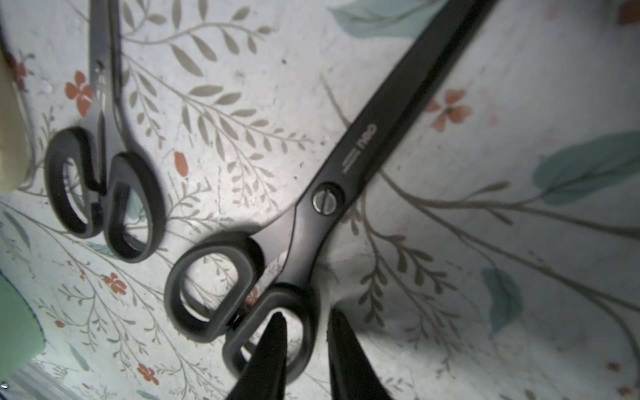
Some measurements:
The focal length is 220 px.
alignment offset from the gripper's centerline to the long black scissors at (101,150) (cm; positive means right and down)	-9.3, -6.2
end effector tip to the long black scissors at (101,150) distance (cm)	11.5
